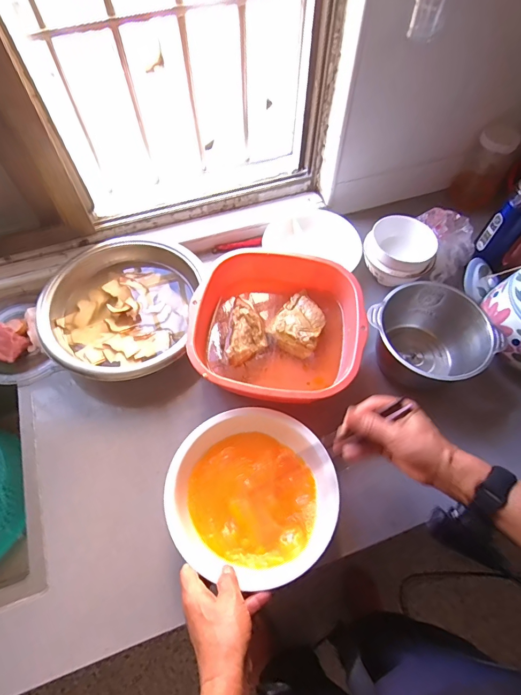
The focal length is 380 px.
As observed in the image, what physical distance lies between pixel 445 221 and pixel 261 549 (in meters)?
0.648

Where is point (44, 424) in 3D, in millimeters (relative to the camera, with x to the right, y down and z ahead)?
(-345, 124, 613)

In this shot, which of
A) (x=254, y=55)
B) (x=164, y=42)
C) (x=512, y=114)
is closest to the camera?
(x=164, y=42)

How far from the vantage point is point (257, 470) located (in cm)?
54.8

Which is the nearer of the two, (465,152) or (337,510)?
(337,510)

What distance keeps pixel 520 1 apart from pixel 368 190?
0.404 meters

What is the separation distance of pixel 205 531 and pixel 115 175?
692mm

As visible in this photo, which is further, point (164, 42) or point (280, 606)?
point (280, 606)

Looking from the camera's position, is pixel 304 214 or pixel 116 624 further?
pixel 304 214

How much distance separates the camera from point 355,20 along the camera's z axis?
0.538 meters

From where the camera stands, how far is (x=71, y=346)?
0.647m

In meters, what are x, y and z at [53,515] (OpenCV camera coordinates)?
(-0.296, 0.240, 0.549)

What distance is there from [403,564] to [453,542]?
895 millimetres

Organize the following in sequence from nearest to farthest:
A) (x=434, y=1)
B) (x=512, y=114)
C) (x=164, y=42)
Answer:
(x=434, y=1) < (x=164, y=42) < (x=512, y=114)

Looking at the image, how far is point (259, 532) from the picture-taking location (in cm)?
50.1

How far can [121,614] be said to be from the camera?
49.9 centimetres

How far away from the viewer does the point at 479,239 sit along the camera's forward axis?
2.359ft

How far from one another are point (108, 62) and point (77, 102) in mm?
84

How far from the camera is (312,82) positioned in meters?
0.680

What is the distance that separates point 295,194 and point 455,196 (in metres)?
0.364

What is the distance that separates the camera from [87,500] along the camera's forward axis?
559 millimetres

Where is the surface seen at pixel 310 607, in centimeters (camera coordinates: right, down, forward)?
(15.1, 78.5, 115.6)

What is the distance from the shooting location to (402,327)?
0.683 metres
